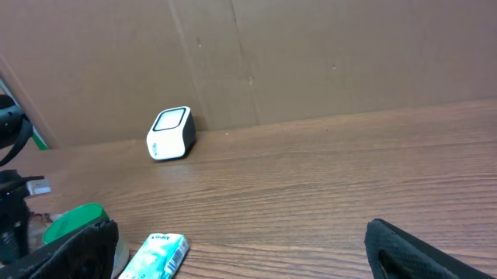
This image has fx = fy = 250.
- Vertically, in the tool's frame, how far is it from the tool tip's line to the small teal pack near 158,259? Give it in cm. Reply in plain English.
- To bring the jaws onto the small teal pack near 158,259 vertically in the wrist view, the gripper should travel 18.1 cm down.
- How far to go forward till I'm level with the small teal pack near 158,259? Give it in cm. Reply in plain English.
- In the pointing direction, the distance still to close between the jaws and the small teal pack near 158,259 is 13.7 cm.
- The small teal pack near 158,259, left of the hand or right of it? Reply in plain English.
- From the hand's current position, the small teal pack near 158,259 is to the left.
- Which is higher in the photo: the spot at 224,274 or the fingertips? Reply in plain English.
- The fingertips are higher in the photo.
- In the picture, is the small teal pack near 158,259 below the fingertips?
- Yes.
